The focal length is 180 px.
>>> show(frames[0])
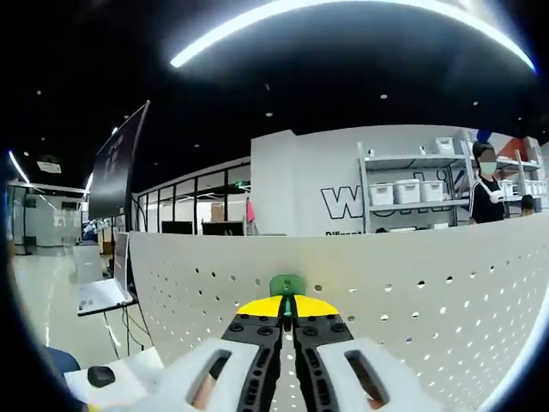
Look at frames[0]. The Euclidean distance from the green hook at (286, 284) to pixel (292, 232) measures 2.5 m.
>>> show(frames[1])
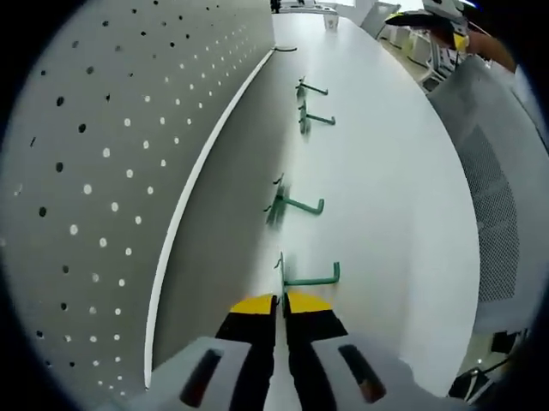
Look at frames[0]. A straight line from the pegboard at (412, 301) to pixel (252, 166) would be 3.0 m long.
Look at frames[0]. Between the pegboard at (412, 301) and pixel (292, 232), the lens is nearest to the pegboard at (412, 301).
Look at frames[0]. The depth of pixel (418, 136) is 2.1 m.
